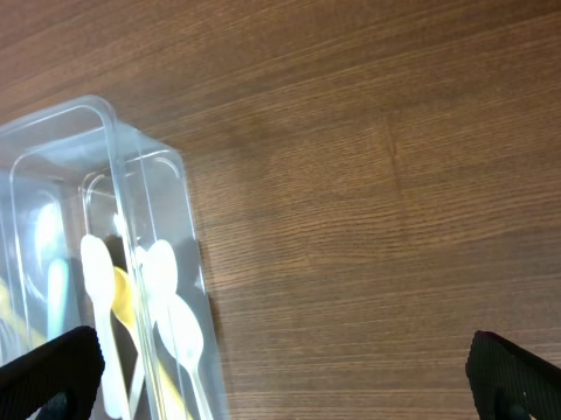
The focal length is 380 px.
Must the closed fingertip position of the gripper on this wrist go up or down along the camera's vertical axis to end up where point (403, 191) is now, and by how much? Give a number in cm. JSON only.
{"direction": "up", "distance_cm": 4.8}

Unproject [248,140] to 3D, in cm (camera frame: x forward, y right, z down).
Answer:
(31.1, -2.6, -5.7)

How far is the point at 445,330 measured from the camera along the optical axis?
0.857 feet

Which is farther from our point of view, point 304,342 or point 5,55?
point 5,55

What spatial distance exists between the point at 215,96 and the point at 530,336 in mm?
294

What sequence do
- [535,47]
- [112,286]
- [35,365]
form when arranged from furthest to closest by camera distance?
[112,286], [535,47], [35,365]

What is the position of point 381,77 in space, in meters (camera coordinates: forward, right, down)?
(0.283, 0.076, -0.100)

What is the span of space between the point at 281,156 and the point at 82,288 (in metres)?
0.220

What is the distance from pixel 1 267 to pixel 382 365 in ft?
1.214

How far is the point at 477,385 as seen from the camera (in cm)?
9.1

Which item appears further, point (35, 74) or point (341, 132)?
point (35, 74)

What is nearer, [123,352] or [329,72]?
[329,72]

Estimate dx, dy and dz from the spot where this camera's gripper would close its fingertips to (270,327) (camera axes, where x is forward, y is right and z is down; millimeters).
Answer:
(202, -8, 57)

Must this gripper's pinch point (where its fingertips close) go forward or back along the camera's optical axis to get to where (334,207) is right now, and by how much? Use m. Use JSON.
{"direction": "forward", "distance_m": 0.193}

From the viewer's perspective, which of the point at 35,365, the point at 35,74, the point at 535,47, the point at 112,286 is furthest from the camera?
the point at 35,74

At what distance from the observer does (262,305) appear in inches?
11.81

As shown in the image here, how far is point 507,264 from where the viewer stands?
25.2 cm

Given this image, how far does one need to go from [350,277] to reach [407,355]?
0.220 feet

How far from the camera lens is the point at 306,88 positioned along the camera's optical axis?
300 millimetres

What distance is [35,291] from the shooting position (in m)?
0.363

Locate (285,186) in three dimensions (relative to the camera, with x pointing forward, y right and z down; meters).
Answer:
(0.300, 0.004, -0.019)

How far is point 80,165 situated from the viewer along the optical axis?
13.21 inches

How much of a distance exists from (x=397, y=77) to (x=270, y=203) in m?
0.135

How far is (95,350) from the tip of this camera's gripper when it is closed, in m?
0.046

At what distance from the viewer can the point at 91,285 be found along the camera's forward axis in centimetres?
32.9

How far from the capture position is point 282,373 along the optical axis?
11.51 inches

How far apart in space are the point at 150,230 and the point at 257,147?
12.0 centimetres
